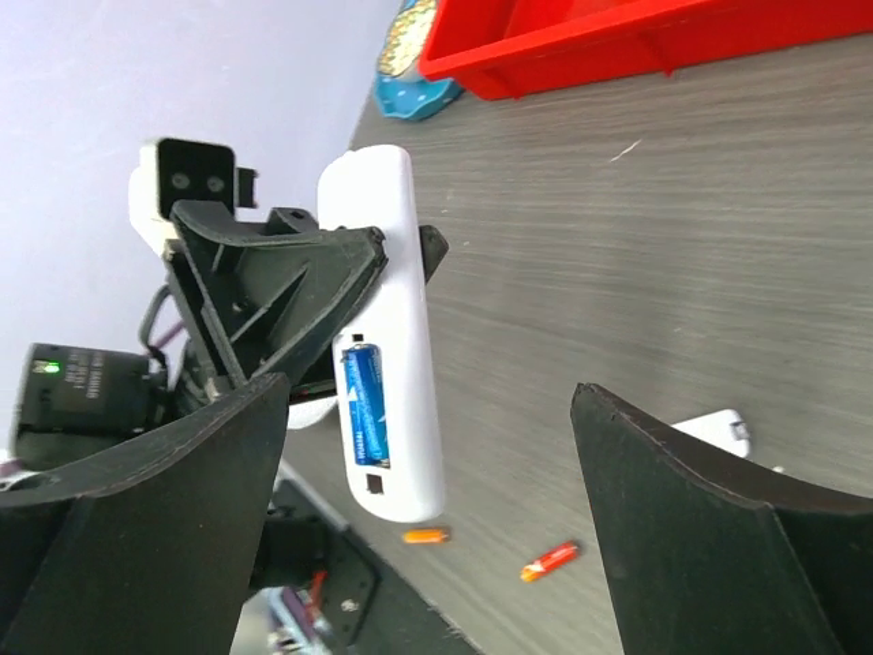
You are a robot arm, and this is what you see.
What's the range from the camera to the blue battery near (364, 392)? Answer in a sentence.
I'd say 19.3 centimetres.
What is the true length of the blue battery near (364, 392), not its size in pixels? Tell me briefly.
About 4.6 centimetres, I think.
